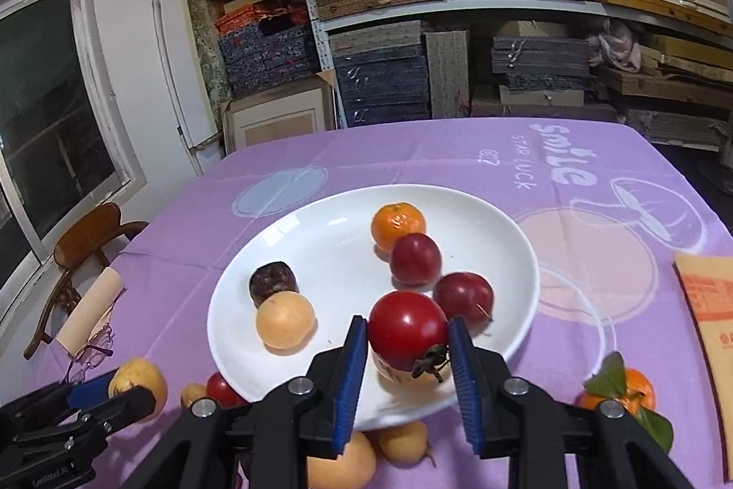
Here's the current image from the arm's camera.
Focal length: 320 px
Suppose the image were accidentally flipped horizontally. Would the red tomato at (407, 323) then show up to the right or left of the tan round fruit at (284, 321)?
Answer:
left
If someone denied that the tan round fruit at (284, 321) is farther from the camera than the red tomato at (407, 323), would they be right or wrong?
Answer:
wrong
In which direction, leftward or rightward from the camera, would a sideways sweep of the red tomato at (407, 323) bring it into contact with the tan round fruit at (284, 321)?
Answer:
leftward
